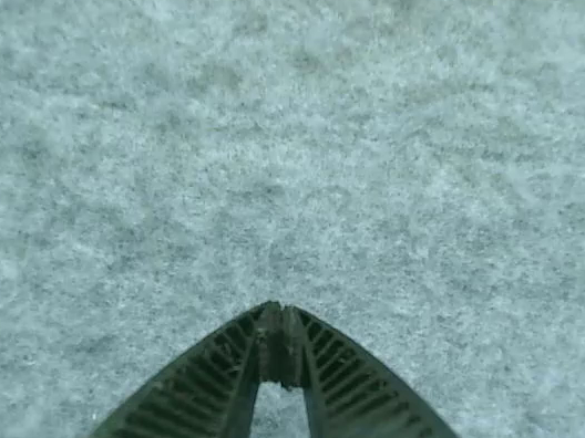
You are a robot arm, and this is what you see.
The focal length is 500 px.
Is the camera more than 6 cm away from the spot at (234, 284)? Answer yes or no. yes
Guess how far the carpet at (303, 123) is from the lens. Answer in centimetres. roughly 15.3 cm
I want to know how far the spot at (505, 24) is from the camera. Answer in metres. roughly 0.156 m
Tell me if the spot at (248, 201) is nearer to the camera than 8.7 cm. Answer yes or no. no
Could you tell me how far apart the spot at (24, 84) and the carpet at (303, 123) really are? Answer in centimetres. roughly 8.4 cm
